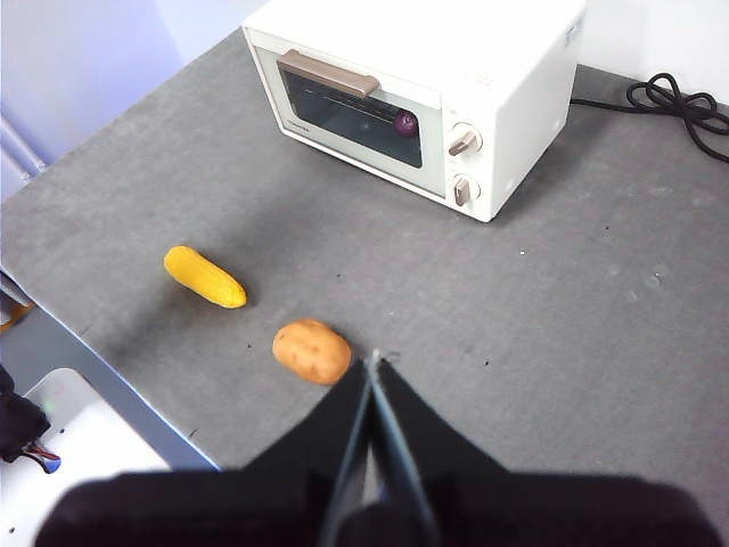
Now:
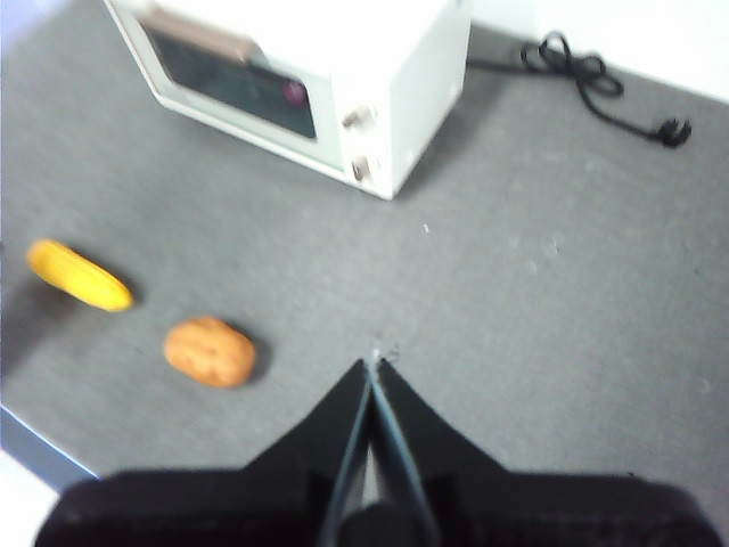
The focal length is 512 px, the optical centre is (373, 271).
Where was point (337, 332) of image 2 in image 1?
[429, 344]
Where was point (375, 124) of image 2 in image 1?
[479, 151]
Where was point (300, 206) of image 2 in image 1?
[400, 227]
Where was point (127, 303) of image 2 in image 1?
[242, 303]
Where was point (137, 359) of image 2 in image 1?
[247, 353]
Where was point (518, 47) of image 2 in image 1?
[624, 87]
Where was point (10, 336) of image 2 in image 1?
[143, 324]
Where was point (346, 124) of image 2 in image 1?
[452, 151]
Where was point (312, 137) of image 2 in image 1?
[418, 164]
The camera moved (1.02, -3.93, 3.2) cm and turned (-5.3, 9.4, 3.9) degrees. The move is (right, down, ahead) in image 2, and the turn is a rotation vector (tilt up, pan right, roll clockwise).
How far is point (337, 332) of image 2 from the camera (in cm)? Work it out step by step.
In image 1: (429, 344)
Lens distortion: small
Corrected for the turn = (429, 344) rotated by (5.3, -9.4, -3.9) degrees = (348, 295)
Disparity in y = 295 − 332 = -37 px
Pixels from centre = 295 − 271 = 24 px
Depth = (focal length × move down − pixels from centre × move ahead) ÷ disparity = (512 × (-3.93) − 24 × 3.2) ÷ (-37) = (-2012.16 − 76.8) ÷ (-37) = -2088.96 ÷ (-37) = 56.5 cm
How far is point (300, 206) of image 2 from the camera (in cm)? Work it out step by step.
In image 1: (400, 227)
Lens distortion: small
Corrected for the turn = (400, 227) rotated by (5.3, -9.4, -3.9) degrees = (311, 179)
Disparity in y = 179 − 206 = -27 px
Pixels from centre = 179 − 271 = -92 px
Depth = (focal length × move down − pixels from centre × move ahead) ÷ disparity = (512 × (-3.93) − (-92) × 3.2) ÷ (-27) = (-2012.16 − (-294.4)) ÷ (-27) = -1717.76 ÷ (-27) = 63.6 cm
